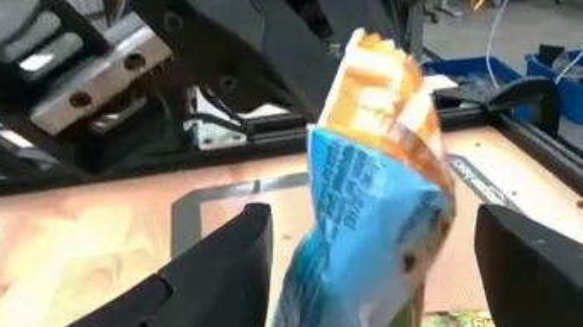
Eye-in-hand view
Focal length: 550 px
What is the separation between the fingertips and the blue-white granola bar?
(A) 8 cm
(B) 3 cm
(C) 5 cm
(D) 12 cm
B
